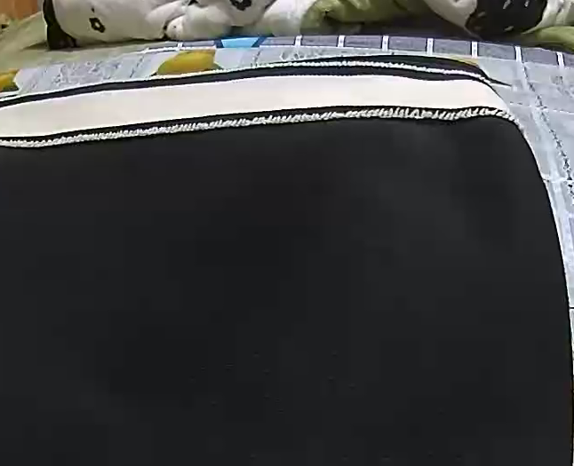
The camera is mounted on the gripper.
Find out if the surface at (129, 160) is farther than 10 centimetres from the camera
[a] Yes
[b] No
a
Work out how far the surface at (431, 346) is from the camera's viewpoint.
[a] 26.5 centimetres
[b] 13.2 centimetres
b
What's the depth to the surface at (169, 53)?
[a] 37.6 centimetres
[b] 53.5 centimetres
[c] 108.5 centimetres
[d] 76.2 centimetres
b
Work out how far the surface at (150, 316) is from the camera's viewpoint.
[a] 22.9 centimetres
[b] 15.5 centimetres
b
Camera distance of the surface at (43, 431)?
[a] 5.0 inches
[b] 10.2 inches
a
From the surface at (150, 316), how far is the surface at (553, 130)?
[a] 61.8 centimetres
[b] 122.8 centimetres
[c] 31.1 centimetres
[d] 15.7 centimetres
c
